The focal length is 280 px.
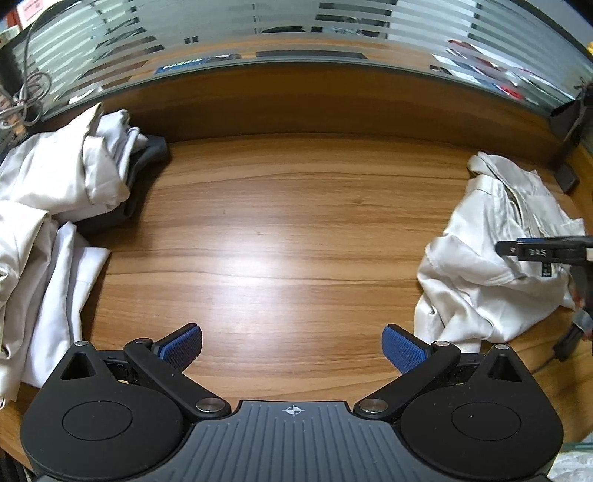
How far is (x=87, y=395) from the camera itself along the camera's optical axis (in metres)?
0.051

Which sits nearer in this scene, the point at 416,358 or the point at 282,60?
the point at 416,358

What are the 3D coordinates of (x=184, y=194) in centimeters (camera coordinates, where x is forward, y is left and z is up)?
(32.4, 13.8, 7.7)

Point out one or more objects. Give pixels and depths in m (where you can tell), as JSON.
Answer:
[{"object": "wooden tabletop", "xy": [281, 230], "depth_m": 0.291}, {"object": "dark garment", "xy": [145, 167]}, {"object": "wooden panel", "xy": [296, 108], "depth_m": 0.344}, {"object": "striped glass partition", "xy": [296, 33]}]

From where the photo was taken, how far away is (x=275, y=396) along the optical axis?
0.216 meters

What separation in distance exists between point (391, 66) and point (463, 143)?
0.195 m

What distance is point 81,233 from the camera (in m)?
0.280

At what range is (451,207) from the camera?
0.311 metres

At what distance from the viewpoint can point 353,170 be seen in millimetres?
339

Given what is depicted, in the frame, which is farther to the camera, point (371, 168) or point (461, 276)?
point (371, 168)

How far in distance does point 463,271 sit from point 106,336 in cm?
37.2

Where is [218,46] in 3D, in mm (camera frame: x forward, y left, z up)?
(297, 107, 292)

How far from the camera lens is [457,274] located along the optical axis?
24.2 cm

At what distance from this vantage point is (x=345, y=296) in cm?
25.9

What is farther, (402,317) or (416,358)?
(402,317)

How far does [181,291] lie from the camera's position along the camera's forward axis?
262mm

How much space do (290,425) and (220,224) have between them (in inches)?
10.52

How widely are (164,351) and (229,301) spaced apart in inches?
6.44
